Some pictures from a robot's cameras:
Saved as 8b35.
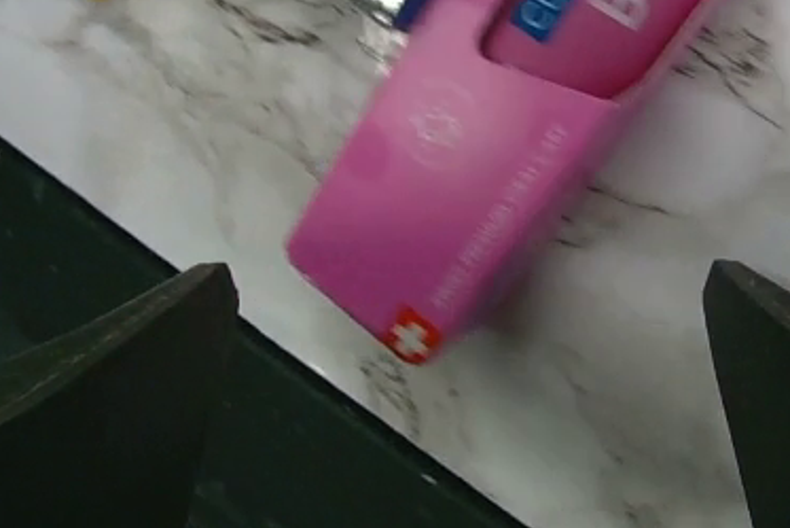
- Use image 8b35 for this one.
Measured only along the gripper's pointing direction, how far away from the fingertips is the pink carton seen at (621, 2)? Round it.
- 3 centimetres
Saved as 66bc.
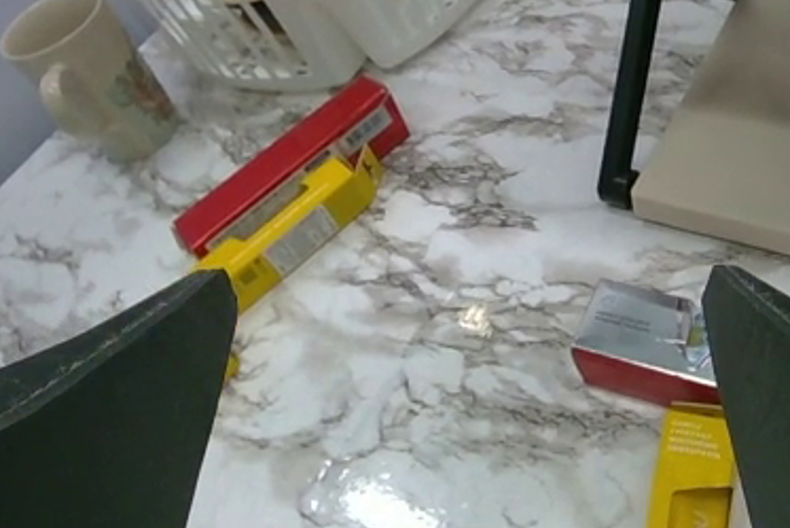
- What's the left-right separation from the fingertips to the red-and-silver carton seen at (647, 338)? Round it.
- right 9 centimetres
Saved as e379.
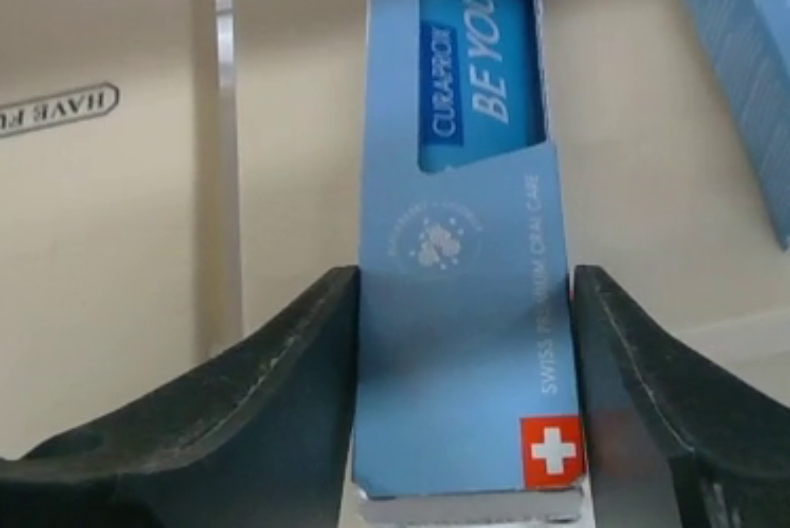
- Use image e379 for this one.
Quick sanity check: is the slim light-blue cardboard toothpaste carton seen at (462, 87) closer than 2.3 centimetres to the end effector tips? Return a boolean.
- false
